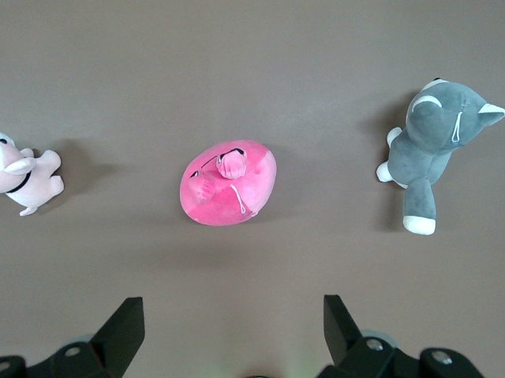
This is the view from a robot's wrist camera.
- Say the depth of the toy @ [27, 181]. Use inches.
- Estimated at 22.8 in.
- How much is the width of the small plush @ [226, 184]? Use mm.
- It measures about 163 mm.
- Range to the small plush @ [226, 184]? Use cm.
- Depth: 49.2 cm.
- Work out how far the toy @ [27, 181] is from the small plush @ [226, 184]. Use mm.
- That's roughly 400 mm.
